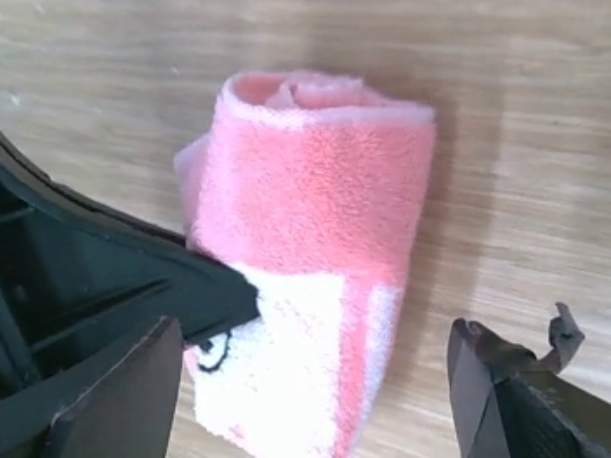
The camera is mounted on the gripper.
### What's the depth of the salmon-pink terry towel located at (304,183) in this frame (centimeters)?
19.9

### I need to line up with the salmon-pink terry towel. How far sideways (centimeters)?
left: 0.3

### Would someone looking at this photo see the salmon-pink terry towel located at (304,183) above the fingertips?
yes

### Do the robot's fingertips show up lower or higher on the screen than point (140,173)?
lower

